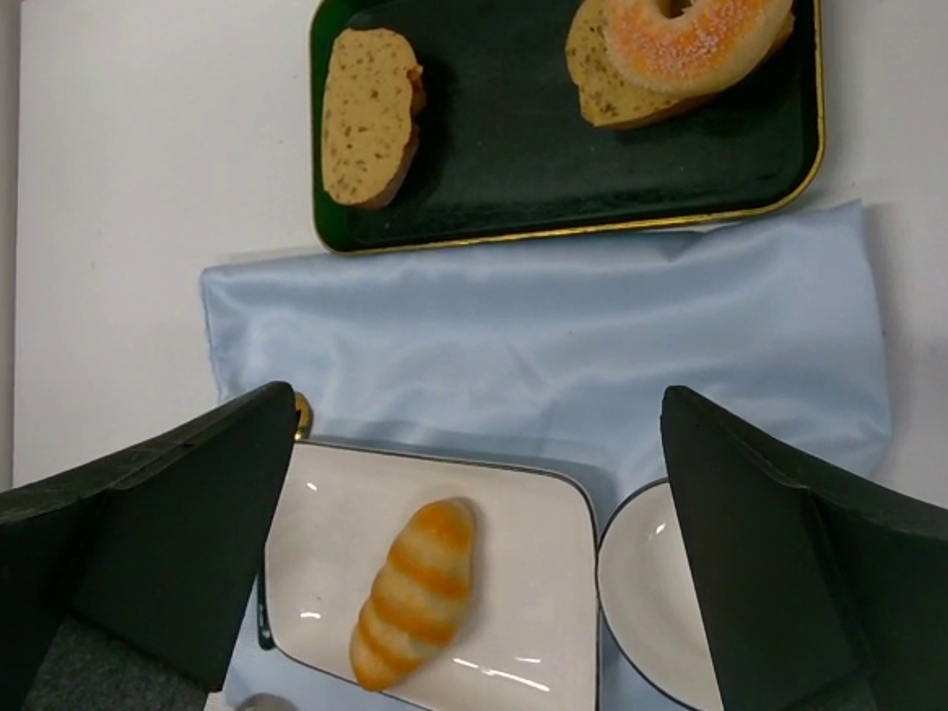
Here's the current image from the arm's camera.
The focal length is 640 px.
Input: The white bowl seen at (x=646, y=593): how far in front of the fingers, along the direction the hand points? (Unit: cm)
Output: 2cm.
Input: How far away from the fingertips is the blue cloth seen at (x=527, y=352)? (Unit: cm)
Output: 22cm.
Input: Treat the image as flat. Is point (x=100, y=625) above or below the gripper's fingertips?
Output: Below.
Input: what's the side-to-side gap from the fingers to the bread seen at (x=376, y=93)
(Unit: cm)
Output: Left: 7cm.
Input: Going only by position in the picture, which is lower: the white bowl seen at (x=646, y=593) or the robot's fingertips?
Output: The white bowl seen at (x=646, y=593).
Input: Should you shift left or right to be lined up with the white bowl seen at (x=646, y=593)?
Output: Right.
